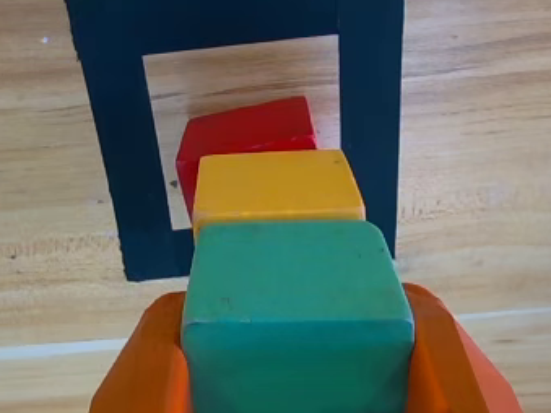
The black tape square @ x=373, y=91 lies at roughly 21.5 cm from the camera.
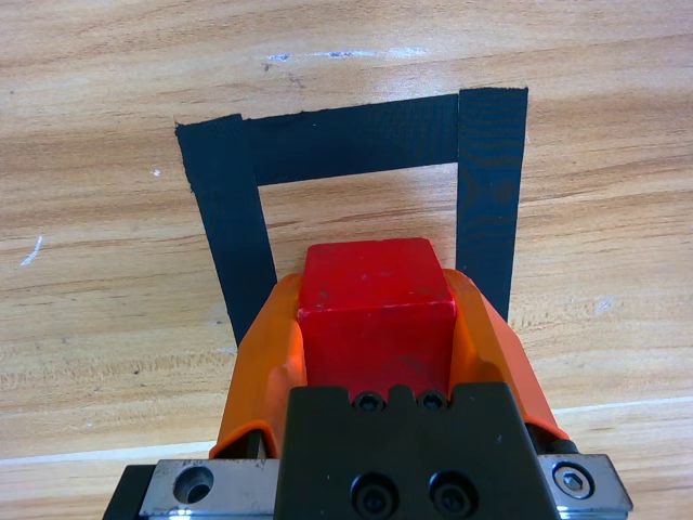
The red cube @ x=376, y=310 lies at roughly 10.9 cm from the camera.
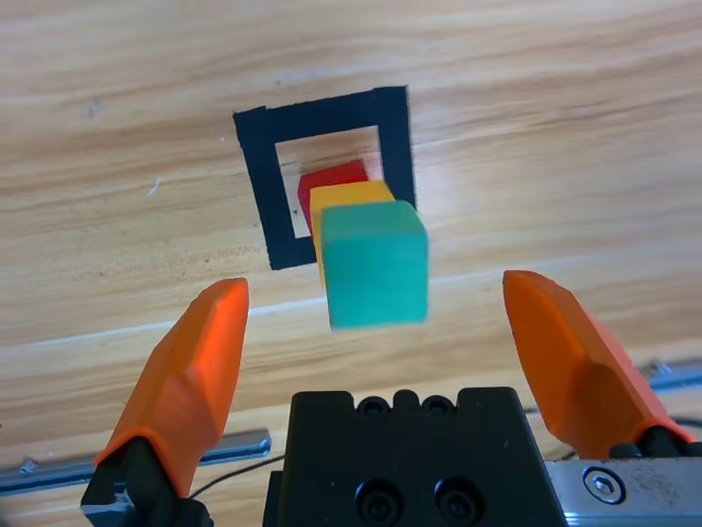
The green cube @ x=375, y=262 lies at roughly 16.4 cm from the camera.
